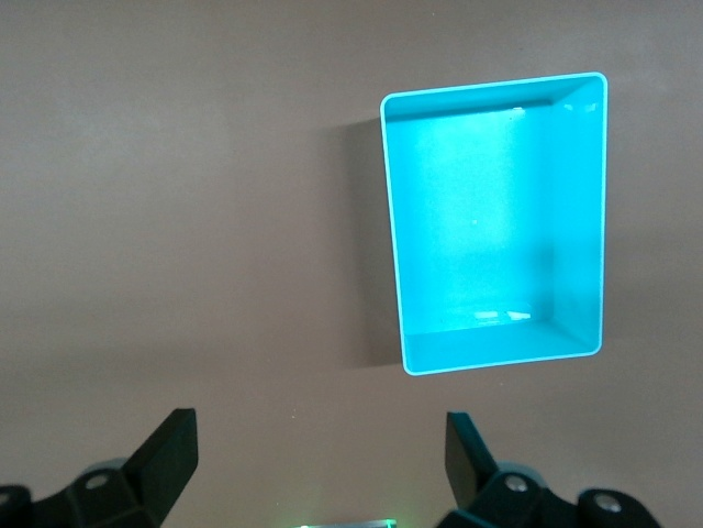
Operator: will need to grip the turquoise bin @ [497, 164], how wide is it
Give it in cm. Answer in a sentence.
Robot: To fit around the turquoise bin @ [497, 164], the fingers should spread 25.0 centimeters.
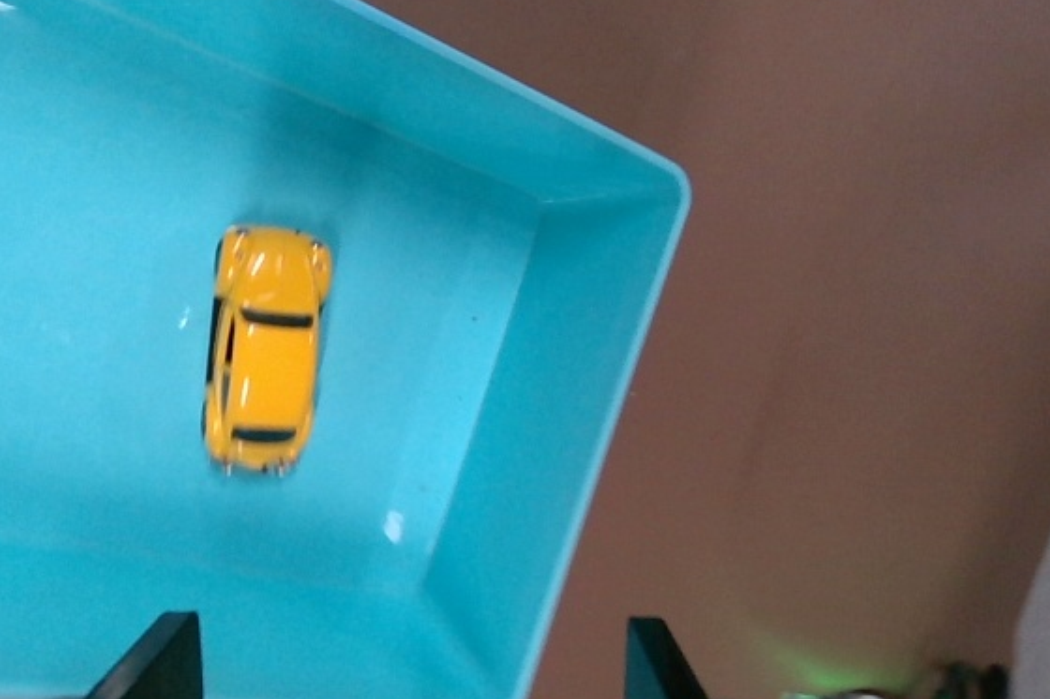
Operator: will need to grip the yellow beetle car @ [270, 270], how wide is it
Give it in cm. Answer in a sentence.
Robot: To fit around the yellow beetle car @ [270, 270], the fingers should spread 4.7 centimeters.
